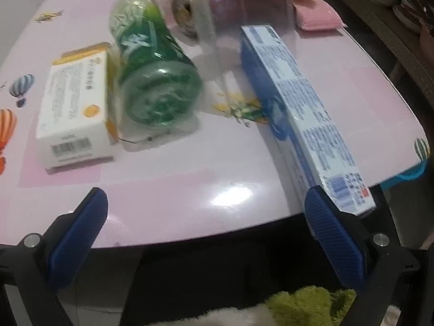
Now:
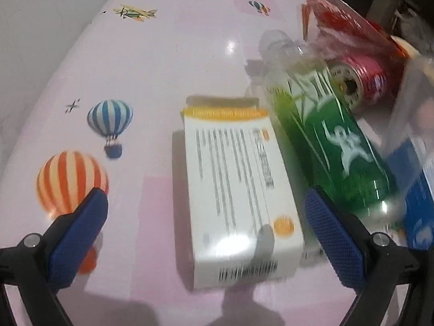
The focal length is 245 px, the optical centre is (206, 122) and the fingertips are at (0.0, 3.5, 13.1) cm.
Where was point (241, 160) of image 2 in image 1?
[74, 79]
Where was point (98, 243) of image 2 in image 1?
[5, 155]
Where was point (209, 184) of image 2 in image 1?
[51, 97]
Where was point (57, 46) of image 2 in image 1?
out of view
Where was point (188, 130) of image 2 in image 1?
[51, 72]
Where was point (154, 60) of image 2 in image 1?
[53, 44]
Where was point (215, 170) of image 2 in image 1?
[57, 88]
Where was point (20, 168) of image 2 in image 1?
out of view
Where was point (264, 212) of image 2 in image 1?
[80, 105]
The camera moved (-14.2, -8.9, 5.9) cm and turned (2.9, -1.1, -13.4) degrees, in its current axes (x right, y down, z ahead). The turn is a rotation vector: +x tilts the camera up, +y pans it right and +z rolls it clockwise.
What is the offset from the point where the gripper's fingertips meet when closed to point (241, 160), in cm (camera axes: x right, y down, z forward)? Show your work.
Same point in image 1: (74, 79)
Lens distortion: too large to triangulate
Estimated depth: about 16.9 cm
Right of the camera = (x - centre x) * depth / focal length = (241 - 206) * 16.9 / 245 = 2.4 cm
Down from the camera = (y - centre y) * depth / focal length = (160 - 122) * 16.9 / 245 = 2.6 cm
Offset = (right, down, depth) - fingertips = (2.4, 2.6, 16.9) - (0.0, 3.5, 13.1) = (2.4, -0.9, 3.8) cm
Would closing now pinch that exact spot? no
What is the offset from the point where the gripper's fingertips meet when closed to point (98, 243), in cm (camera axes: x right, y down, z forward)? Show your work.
Same point in image 1: (5, 155)
Lens distortion: too large to triangulate
Estimated depth: about 14.4 cm
Right of the camera: about -7.6 cm
Down from the camera: about 8.5 cm
Offset = (right, down, depth) - fingertips = (-7.6, 8.5, 14.4) - (0.0, 3.5, 13.1) = (-7.6, 5.0, 1.3) cm
Would closing now pinch that exact spot? no
